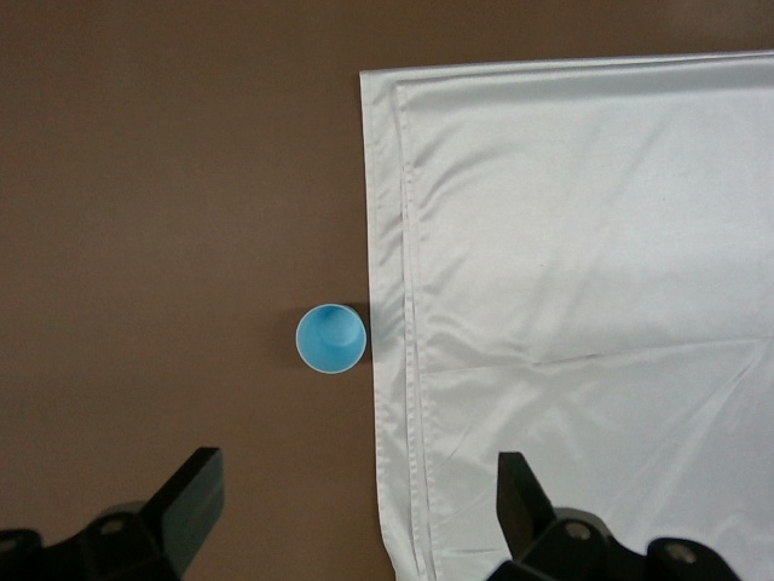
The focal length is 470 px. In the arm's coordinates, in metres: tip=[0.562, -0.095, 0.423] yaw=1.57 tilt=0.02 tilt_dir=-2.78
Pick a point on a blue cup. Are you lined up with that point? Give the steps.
Blue cup: pixel (331, 332)
Going straight down, the gripper lands at: (385, 321)
Offset right in the image ~ -0.068 m
Offset up in the image ~ -0.013 m
Image right, in the arm's axes = (cos(yaw), sin(yaw)) = (cos(1.57), sin(1.57)) = (0.001, 1.000)
Image up, in the arm's axes = (-sin(yaw), cos(yaw)) = (-1.000, 0.001)
Move = offset right * image right + offset up * image up = -0.068 * (0.001, 1.000) + (-0.013) * (-1.000, 0.001) = (0.013, -0.068) m
Target = tip + move = (0.562, -0.095) + (0.013, -0.068) = (0.575, -0.163) m
Distance to move = sqrt(0.013**2 + (-0.068)**2) = 0.069 m
Lined up (within 0.02 m)? 0.069 >= 0.02, so no
